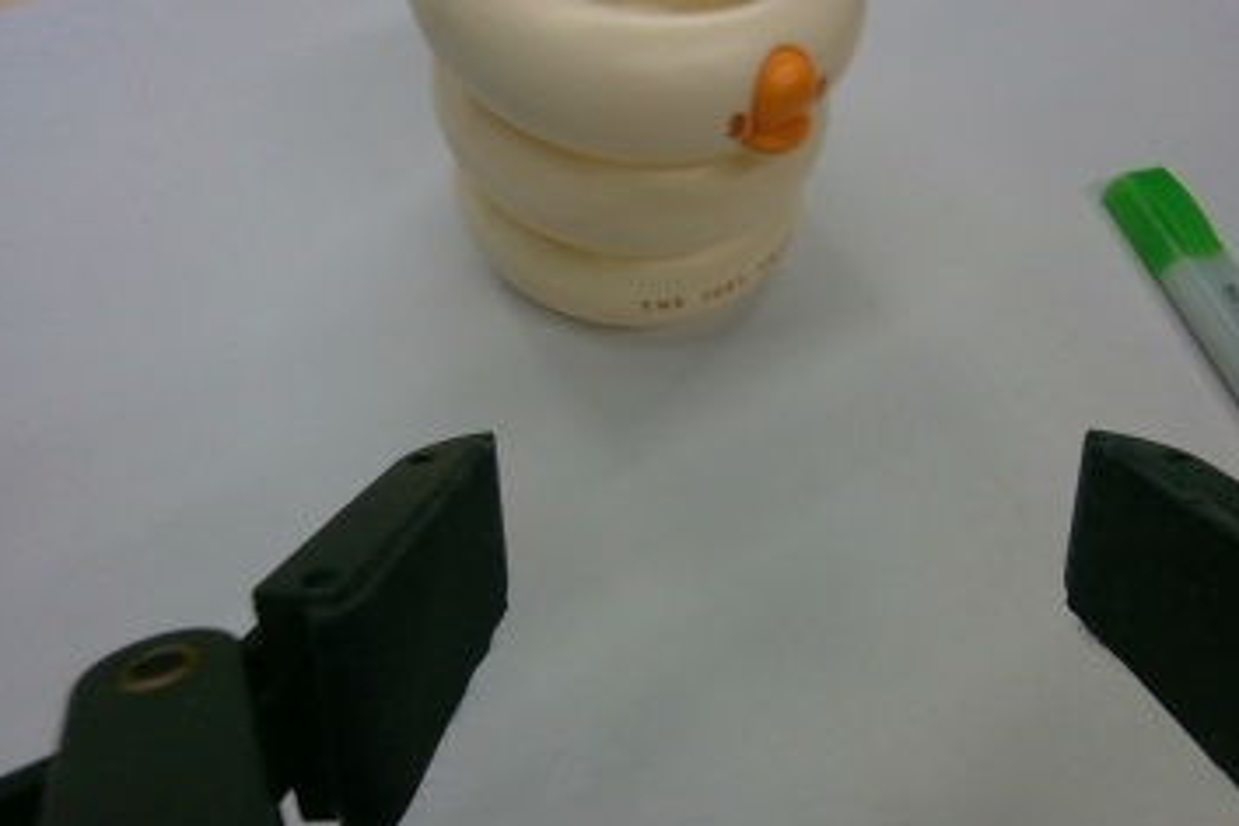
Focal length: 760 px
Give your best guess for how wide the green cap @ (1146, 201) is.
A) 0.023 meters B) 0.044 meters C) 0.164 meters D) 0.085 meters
A

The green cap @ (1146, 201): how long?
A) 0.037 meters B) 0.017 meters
A

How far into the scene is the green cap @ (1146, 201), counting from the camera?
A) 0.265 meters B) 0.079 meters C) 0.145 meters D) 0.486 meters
A

